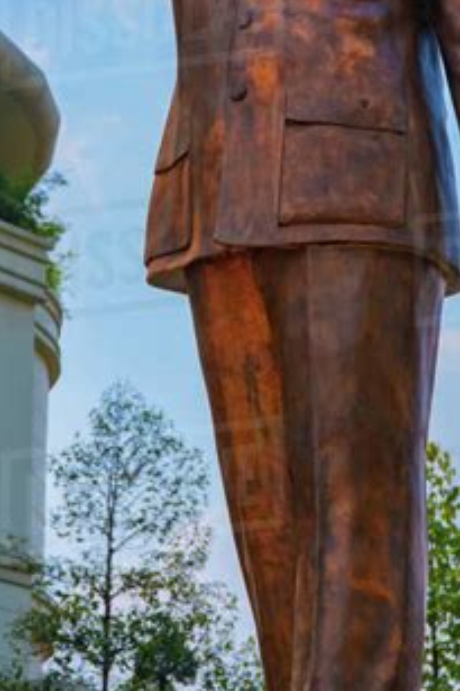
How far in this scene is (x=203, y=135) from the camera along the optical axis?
479cm

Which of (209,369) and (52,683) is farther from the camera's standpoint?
(52,683)

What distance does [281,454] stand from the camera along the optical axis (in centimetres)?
459

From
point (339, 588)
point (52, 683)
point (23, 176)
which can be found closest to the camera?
point (339, 588)

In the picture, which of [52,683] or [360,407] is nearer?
[360,407]

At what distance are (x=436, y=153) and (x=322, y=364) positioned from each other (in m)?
0.59

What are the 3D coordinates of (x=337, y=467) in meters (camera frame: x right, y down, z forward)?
(0.23, 0.26, 4.41)

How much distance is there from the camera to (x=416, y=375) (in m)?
4.53

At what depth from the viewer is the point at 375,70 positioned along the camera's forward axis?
15.2 feet

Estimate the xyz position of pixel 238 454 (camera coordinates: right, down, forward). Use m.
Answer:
(0.02, 0.24, 4.64)

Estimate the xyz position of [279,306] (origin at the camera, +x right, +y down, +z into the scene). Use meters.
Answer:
(0.11, -0.09, 4.59)

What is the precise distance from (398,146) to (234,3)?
552mm

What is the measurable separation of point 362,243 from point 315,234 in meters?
0.10

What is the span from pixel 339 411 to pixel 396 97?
73cm

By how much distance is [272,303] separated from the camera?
15.1 ft

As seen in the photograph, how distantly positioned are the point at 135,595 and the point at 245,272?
16.8m

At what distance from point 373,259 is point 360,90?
1.27 feet

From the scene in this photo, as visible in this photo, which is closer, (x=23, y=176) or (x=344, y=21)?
(x=344, y=21)

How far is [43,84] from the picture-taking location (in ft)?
109

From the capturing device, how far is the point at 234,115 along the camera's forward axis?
4694mm

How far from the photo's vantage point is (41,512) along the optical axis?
105 feet

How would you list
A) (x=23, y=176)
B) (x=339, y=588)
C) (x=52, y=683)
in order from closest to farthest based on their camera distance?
(x=339, y=588) → (x=52, y=683) → (x=23, y=176)

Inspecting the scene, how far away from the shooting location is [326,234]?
14.8ft
